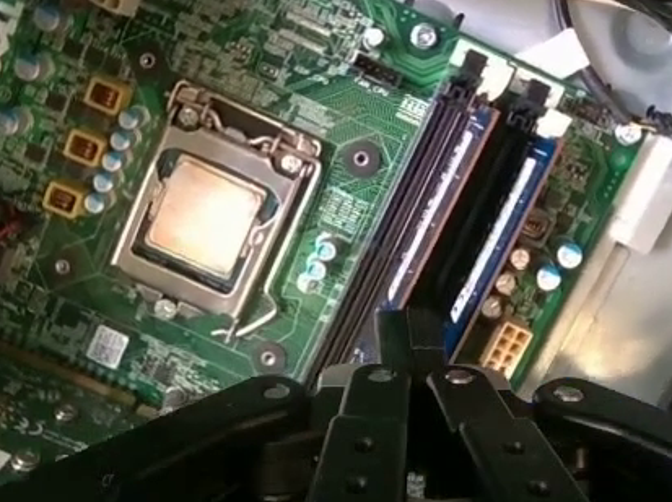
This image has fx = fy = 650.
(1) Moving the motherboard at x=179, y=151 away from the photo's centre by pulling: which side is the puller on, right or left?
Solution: left
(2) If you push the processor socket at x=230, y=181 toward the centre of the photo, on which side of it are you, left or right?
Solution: left
